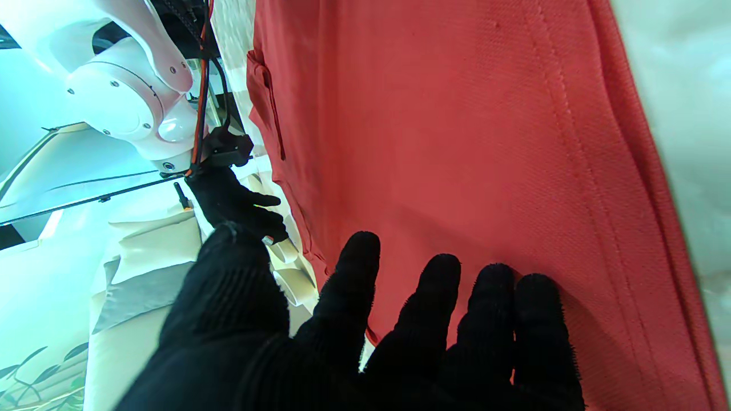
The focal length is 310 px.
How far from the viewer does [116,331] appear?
58.7 centimetres

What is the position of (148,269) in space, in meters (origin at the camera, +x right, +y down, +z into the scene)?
(-0.527, 0.141, 0.738)

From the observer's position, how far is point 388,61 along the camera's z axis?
16.9 centimetres

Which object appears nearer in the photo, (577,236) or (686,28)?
(686,28)

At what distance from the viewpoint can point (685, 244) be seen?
0.092 meters

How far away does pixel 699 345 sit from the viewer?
0.097m

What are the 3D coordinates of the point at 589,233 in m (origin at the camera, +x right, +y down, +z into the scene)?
(0.079, 0.008, 0.112)

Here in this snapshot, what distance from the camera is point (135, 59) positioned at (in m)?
0.286

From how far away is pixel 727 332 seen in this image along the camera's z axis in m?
0.091

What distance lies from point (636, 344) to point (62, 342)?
0.846 metres

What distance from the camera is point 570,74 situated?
0.101 meters

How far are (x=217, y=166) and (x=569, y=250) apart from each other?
0.402 metres

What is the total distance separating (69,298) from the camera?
673mm

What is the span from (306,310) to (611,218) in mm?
612

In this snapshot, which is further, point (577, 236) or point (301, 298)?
point (301, 298)

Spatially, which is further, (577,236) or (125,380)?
(125,380)

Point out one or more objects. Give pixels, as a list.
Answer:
- red cloth (457, 143)

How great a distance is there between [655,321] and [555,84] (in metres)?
0.087
